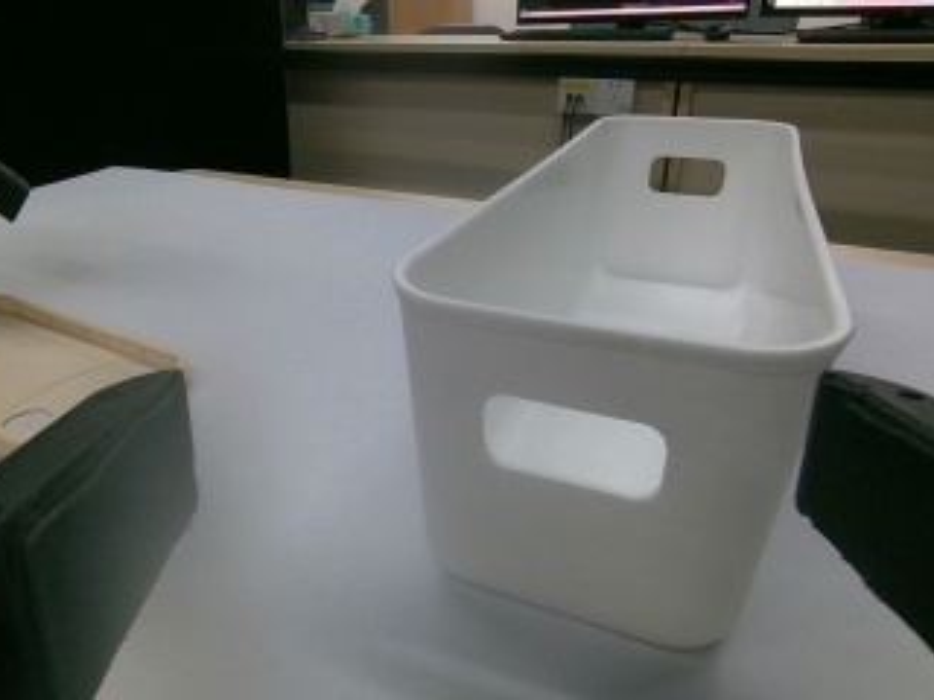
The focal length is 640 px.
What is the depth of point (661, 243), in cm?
37.0
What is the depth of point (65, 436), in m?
0.069
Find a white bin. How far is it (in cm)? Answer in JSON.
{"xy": [593, 508], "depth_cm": 14.8}
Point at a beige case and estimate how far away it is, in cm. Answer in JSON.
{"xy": [1, 363], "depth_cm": 31.1}
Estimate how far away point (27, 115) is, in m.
1.063
